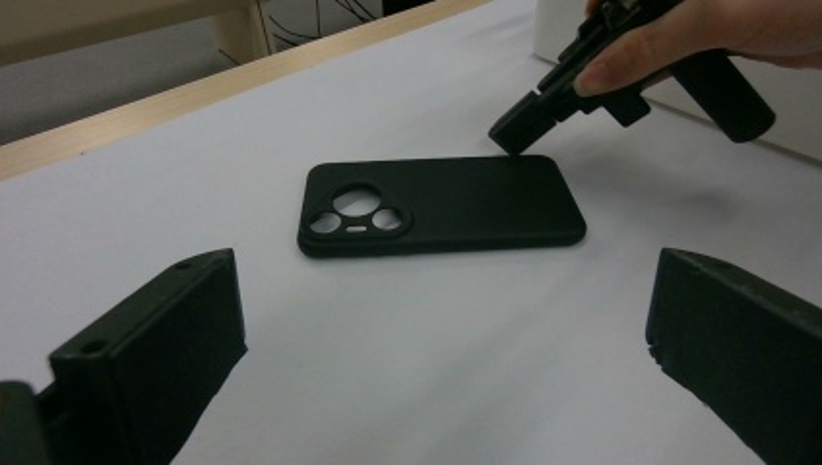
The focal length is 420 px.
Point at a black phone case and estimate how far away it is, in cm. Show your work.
Position in the image: (477, 202)
Opposite edges: (303, 211), (572, 198)
Size in pixels = √((572 − 303)² + (211 − 198)²) = 269 px
Physical size ≈ 16.5 cm
Distance from the camera = focal length × physical size / size in pixels = 420 × 16.5 / 269 = 25.8 cm
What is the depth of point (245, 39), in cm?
165.7
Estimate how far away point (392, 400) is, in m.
0.180
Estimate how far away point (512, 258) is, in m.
0.236
